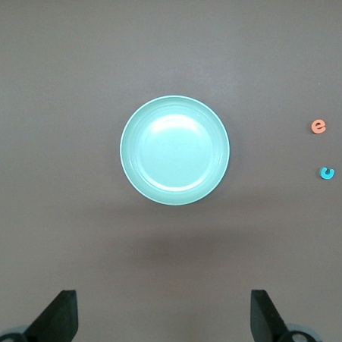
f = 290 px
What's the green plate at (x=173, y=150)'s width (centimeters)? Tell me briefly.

The green plate at (x=173, y=150) has a width of 19.9 centimeters.

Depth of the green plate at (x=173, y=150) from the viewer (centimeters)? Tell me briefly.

From the lens, the green plate at (x=173, y=150) is about 54.8 centimeters away.

